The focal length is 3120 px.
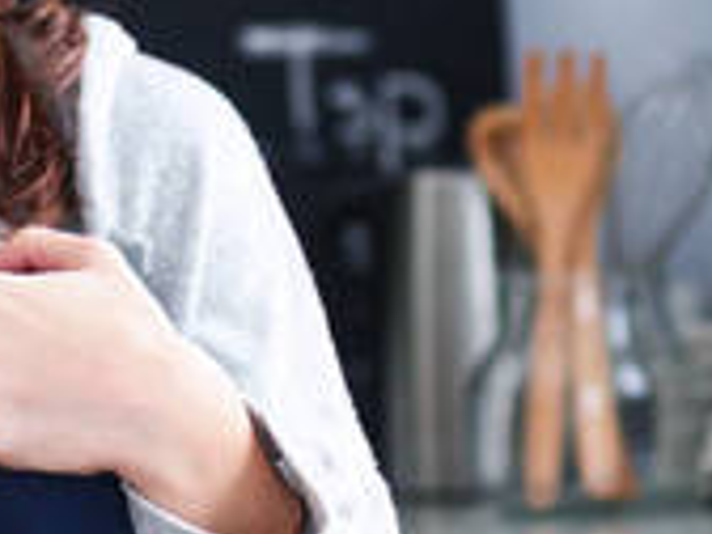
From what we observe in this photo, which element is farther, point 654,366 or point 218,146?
point 654,366

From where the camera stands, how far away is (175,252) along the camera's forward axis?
148cm

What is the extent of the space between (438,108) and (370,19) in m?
0.10

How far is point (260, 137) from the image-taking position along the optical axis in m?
2.63

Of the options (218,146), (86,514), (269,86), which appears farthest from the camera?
(269,86)

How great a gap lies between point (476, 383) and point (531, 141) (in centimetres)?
18

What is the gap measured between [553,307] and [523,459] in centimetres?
11

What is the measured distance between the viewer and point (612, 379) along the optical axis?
220cm

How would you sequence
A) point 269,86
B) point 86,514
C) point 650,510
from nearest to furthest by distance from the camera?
1. point 86,514
2. point 650,510
3. point 269,86

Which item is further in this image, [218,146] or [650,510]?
[650,510]

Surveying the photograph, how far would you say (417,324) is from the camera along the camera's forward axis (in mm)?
2363

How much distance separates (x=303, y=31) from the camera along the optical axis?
2.63m

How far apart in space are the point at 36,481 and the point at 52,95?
1.10 ft

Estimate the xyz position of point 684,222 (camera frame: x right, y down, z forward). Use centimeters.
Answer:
(24, -3, 228)

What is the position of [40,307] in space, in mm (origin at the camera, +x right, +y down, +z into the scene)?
(-128, 16, 1288)

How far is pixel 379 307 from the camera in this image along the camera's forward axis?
245cm

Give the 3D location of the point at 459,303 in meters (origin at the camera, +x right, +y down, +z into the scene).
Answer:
(0.08, 0.03, 2.36)

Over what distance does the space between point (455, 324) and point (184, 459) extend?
1.11 meters

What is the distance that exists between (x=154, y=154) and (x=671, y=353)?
781 millimetres

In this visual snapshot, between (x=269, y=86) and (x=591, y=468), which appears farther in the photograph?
(x=269, y=86)

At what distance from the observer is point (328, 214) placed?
8.33ft

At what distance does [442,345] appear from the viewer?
92.6 inches

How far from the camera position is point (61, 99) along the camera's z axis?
5.00 ft
